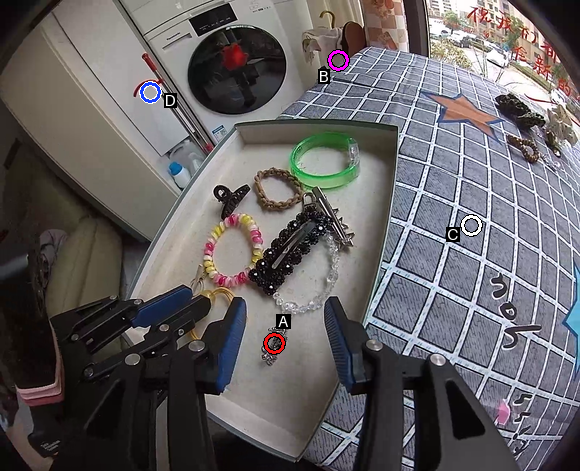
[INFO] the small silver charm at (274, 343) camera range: 16 cm
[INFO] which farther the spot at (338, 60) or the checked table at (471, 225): The spot at (338, 60)
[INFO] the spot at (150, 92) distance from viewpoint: 59 cm
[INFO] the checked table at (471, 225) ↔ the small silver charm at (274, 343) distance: 20 cm
